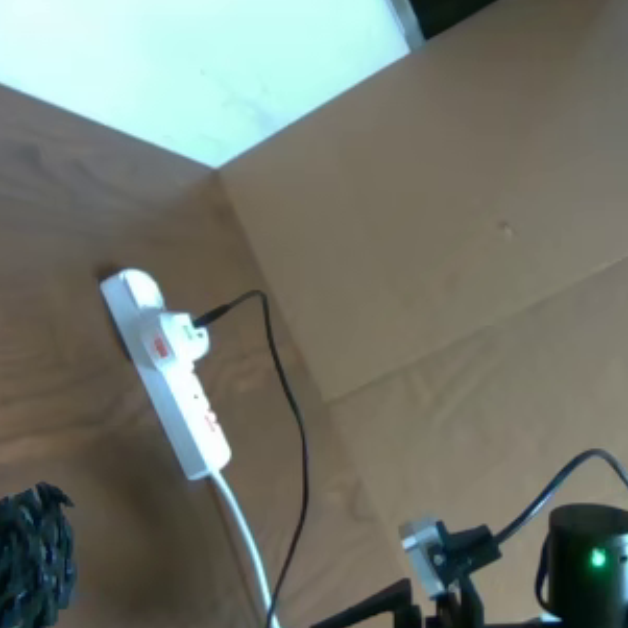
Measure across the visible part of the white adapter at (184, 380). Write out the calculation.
True size ≈ 20.5 cm
Edge pixels: (132, 270), (225, 464)
Size in pixels = √((225 − 132)² + (464 − 270)²) = 215 px
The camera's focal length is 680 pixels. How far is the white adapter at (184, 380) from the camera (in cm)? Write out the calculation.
Depth = focal length × true size / size in pixels = 680 × 20.5 / 215 = 64.8 cm
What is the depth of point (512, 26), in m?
0.949
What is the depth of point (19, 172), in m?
0.605
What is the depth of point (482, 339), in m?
0.982
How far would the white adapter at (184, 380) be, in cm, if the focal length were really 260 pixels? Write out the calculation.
Depth = focal length × true size / size in pixels = 260 × 20.5 / 215 = 24.8 cm
